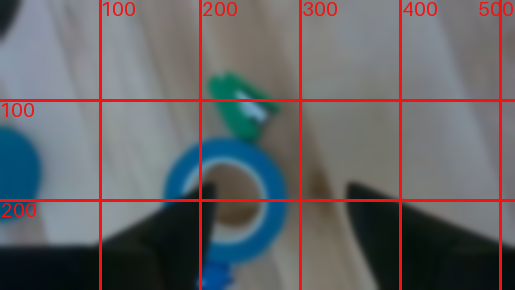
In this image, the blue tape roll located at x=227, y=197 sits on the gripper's left.
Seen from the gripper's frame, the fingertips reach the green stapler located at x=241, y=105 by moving 20 mm left, 30 mm up and 39 mm forward.
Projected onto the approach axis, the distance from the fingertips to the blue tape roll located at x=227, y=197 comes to 37 mm.
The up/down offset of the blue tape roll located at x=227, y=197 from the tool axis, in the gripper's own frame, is 24 mm down.
